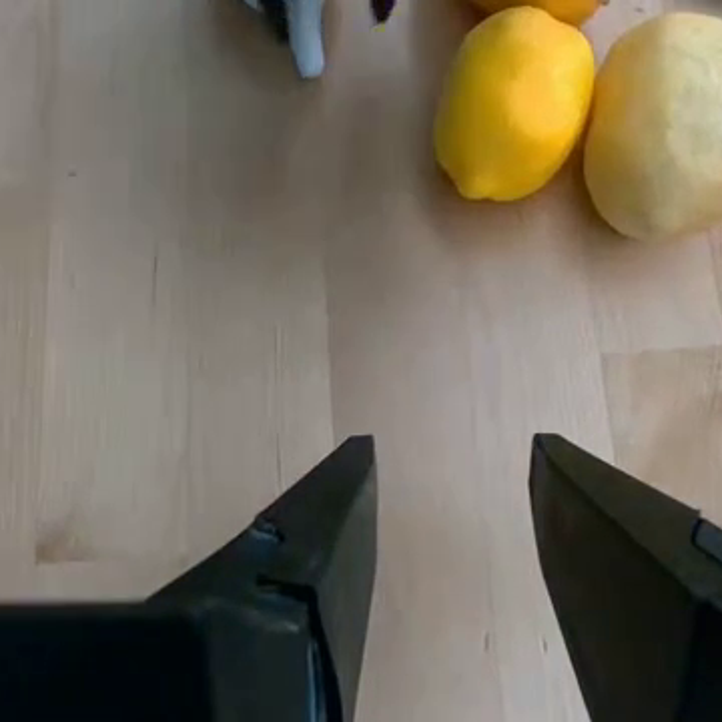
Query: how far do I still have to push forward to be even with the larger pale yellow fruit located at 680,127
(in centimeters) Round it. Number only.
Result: 11
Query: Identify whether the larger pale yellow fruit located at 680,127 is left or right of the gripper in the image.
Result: right
